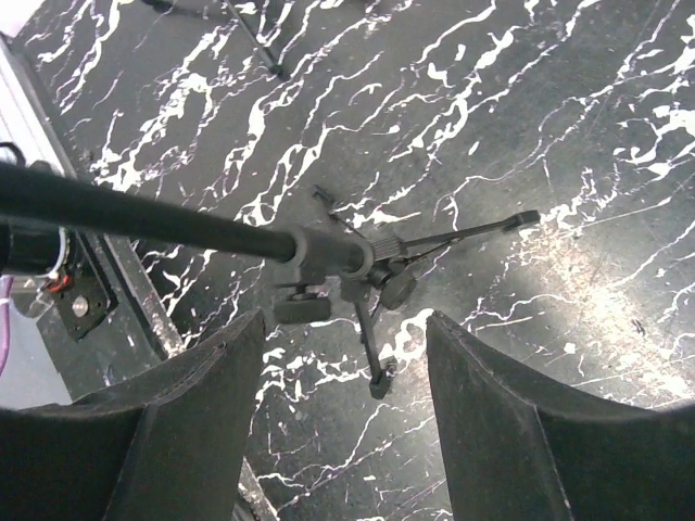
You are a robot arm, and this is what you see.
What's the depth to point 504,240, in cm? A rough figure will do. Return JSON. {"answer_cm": 28}
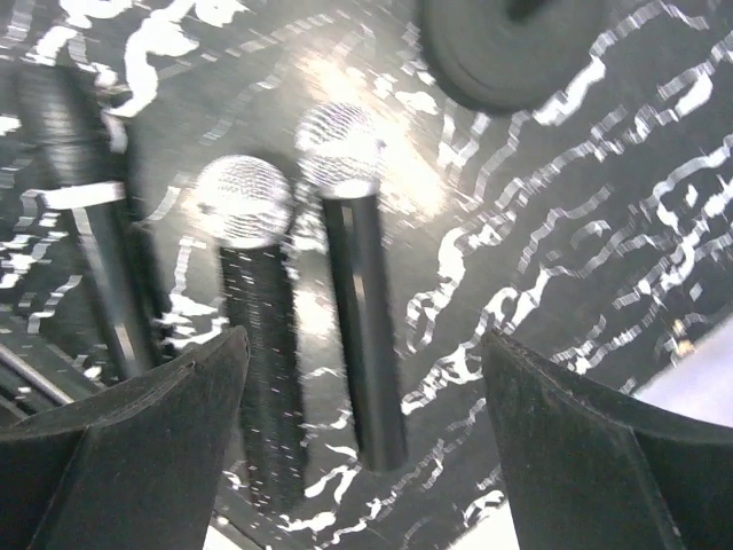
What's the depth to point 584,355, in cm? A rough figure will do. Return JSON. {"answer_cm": 33}
